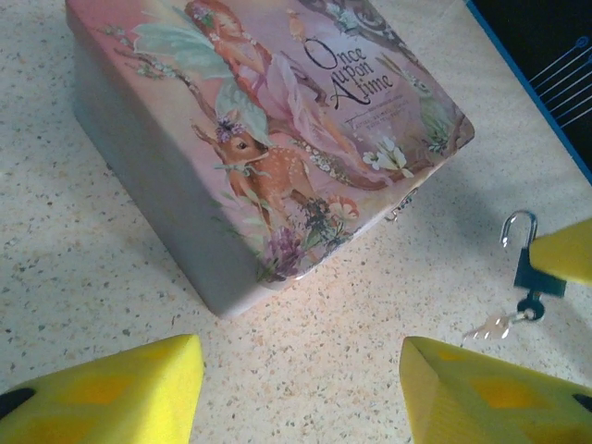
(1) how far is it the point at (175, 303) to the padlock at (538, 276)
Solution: Best guess: 209 millimetres.
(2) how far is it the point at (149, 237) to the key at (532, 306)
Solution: Best guess: 233 millimetres.
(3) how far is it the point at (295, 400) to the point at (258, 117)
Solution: Best guess: 167 millimetres.
